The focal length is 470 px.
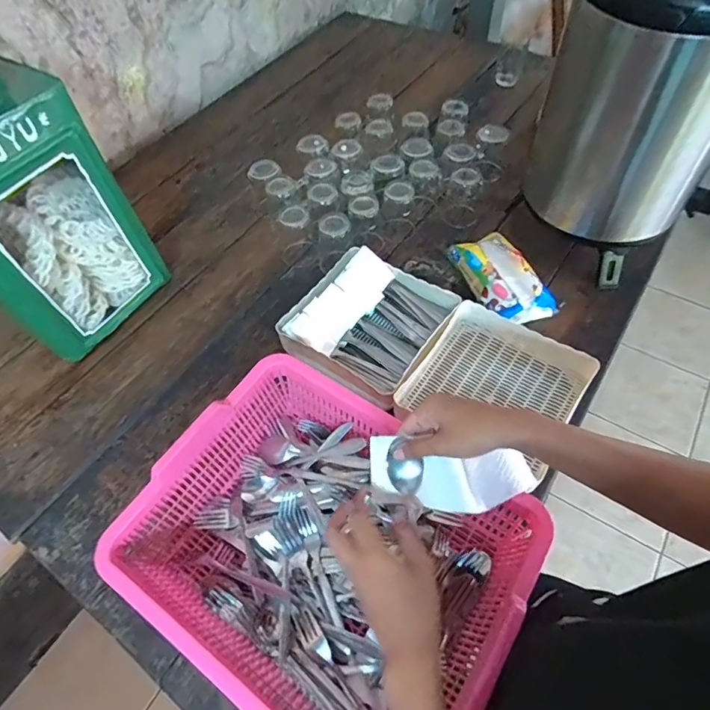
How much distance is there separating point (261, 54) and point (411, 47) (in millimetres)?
429

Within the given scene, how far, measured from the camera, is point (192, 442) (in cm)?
54.6

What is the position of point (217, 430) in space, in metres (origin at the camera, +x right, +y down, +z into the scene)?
(-0.168, 0.092, 0.567)

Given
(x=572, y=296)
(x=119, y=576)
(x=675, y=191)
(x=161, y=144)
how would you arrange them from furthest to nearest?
(x=161, y=144), (x=572, y=296), (x=675, y=191), (x=119, y=576)

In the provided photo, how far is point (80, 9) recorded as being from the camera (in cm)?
86.4

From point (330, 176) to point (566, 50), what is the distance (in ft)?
1.356

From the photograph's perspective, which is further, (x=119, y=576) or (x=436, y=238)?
(x=436, y=238)

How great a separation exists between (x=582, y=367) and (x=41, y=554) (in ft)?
2.496

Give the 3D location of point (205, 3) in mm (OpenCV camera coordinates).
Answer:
(-334, -788, 1044)

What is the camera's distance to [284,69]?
1124 millimetres

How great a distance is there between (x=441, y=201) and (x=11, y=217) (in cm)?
69.4

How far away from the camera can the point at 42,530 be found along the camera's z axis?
0.613 m

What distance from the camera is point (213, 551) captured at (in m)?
0.568

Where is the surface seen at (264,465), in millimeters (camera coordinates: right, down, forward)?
(-118, 146, 611)

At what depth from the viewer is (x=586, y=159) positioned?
0.653 meters

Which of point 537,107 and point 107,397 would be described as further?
point 537,107

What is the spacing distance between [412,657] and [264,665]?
0.681ft

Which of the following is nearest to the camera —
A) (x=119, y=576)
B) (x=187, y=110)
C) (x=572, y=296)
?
(x=119, y=576)

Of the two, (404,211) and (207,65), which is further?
(207,65)

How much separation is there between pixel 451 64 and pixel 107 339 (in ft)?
3.171

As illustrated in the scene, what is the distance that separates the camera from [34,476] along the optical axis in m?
0.658

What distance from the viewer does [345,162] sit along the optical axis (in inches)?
35.38

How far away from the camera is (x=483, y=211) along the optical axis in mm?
889
